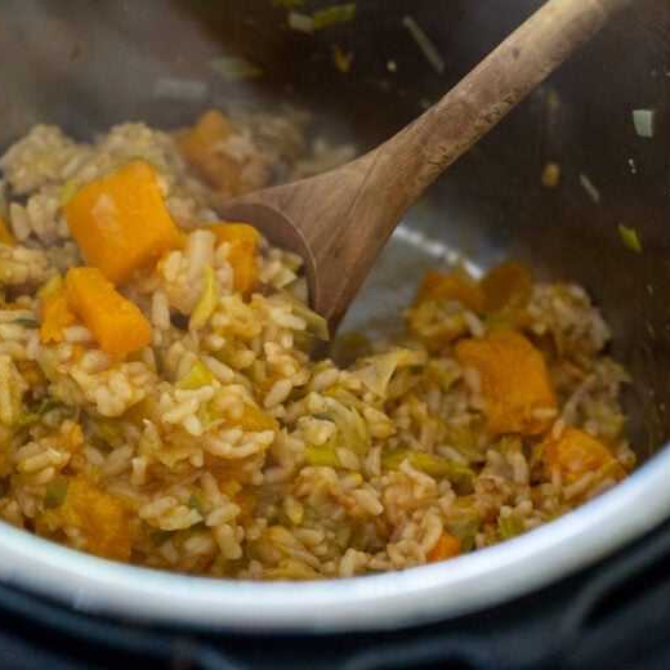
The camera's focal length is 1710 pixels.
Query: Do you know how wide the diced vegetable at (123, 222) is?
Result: about 28 mm
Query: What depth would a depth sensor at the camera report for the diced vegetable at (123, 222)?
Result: about 440 mm
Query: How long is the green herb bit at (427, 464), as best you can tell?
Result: about 23 mm
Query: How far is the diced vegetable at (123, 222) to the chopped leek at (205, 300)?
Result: about 31 mm
